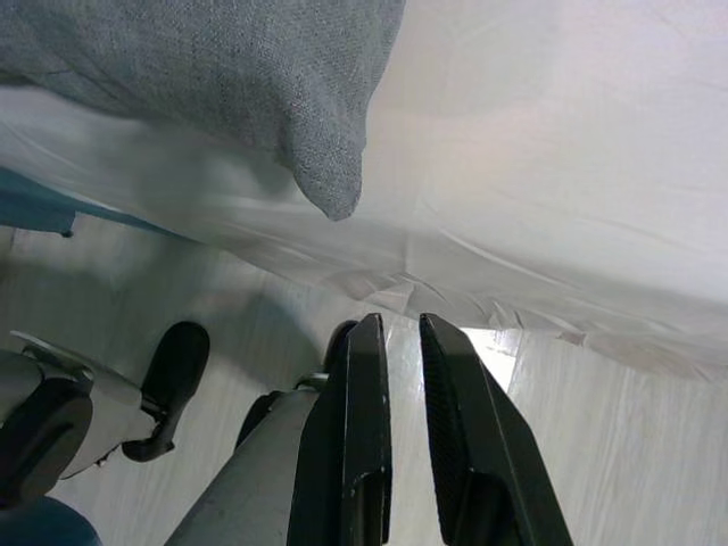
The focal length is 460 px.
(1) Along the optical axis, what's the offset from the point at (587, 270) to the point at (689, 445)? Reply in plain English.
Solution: I'd say 461 millimeters.
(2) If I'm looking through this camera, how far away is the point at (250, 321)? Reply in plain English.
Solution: Close to 664 millimeters.
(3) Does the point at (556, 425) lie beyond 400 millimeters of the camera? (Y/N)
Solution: Y
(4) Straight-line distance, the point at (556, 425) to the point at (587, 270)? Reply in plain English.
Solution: Estimated: 540 millimeters.
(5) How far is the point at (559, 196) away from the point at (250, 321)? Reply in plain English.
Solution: About 526 millimeters, straight-line.
